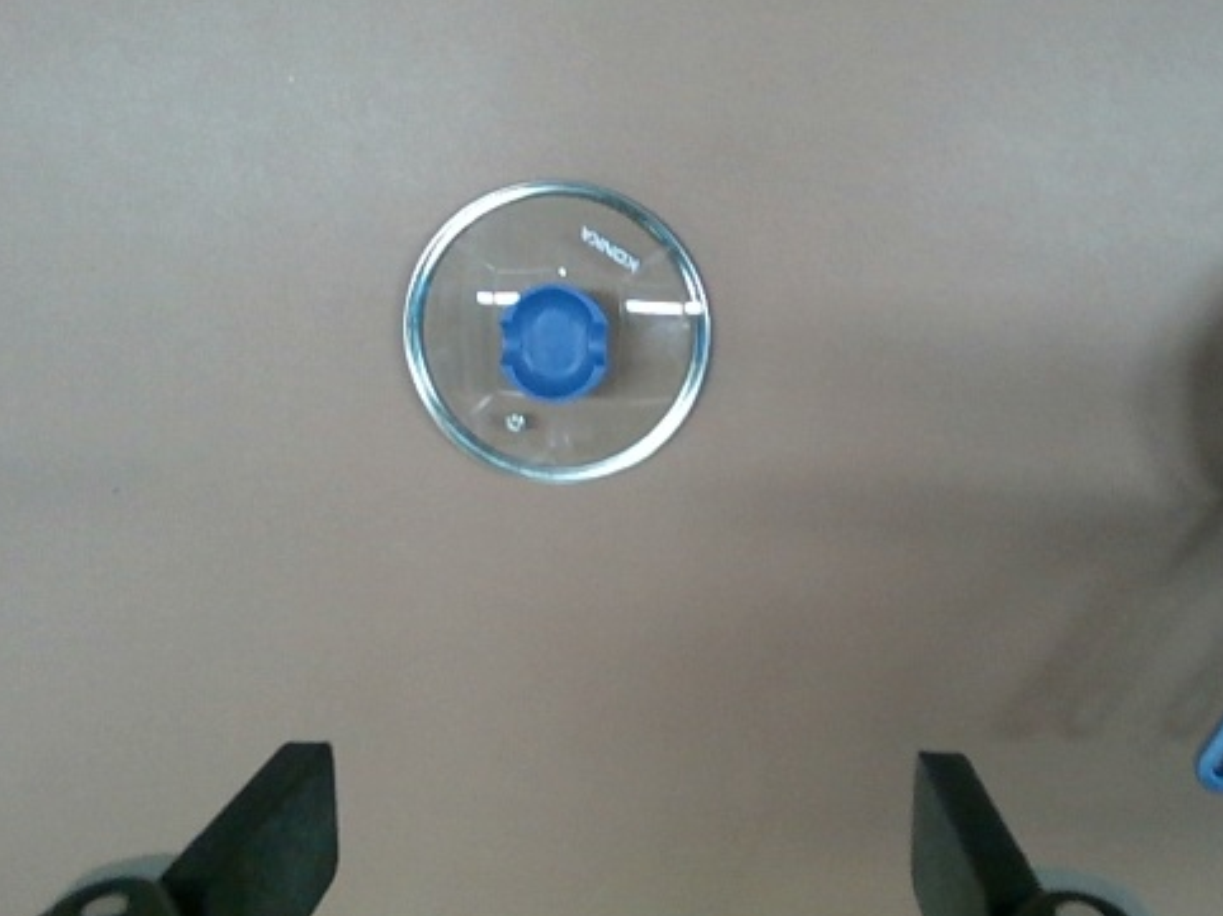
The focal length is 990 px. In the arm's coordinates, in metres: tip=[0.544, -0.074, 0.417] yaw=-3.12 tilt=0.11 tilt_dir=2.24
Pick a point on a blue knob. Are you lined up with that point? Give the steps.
Blue knob: pixel (554, 331)
Going straight down, the gripper lands at: (621, 417)
Error right in the picture ≈ -0.034 m
Error up in the picture ≈ 0.056 m
Picture right, in the arm's axes = (cos(yaw), sin(yaw)) = (cos(-3.12), sin(-3.12)) = (-1.000, -0.022)
Picture up, in the arm's axes = (-sin(yaw), cos(yaw)) = (0.022, -1.000)
Move = error right * picture right + error up * picture up = -0.034 * (-1.000, -0.022) + 0.056 * (0.022, -1.000) = (0.035, -0.055) m
New position = tip + move = (0.544, -0.074) + (0.035, -0.055) = (0.579, -0.129) m
Distance to move = sqrt(0.035^2 + (-0.055)^2) = 0.065 m
Lined up (within 0.02 m)? 0.065 >= 0.02, so no
